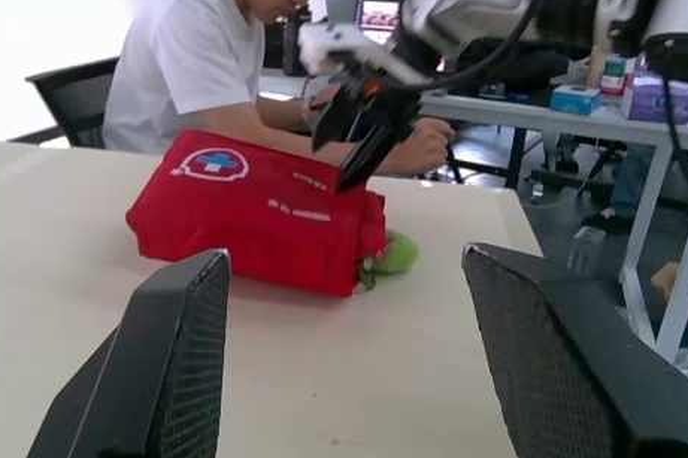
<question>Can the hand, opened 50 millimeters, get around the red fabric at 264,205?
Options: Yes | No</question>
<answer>No</answer>
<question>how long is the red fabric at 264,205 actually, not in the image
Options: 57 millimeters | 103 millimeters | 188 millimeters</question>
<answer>188 millimeters</answer>
